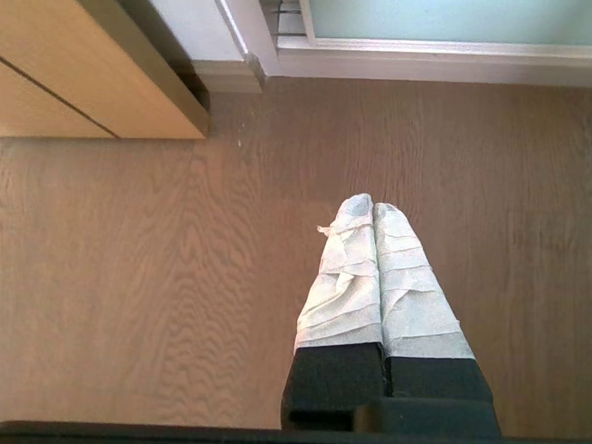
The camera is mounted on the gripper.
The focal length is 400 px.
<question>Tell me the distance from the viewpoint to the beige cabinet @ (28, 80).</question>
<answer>51.4 centimetres.</answer>
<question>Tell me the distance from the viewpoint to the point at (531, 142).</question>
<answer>61.5 centimetres.</answer>
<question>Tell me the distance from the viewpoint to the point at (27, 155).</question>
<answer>73.0 centimetres.</answer>
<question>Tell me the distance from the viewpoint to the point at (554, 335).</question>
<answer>55.8 centimetres.</answer>
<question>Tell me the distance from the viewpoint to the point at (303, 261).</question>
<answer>63.0 centimetres.</answer>
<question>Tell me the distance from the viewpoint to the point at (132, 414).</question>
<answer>62.5 centimetres.</answer>
